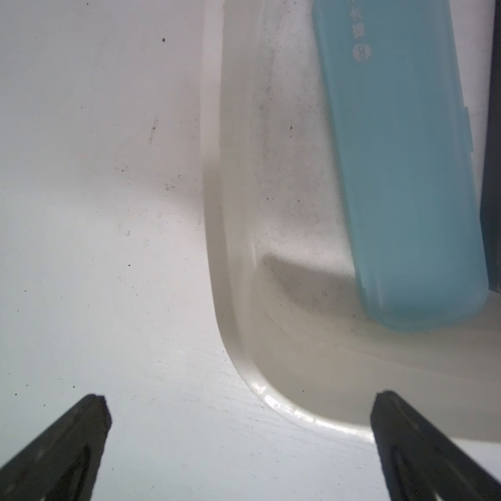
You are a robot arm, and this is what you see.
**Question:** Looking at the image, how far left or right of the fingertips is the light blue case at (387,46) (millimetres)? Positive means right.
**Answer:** +87

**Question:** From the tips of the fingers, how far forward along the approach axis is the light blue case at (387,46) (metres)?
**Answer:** 0.141

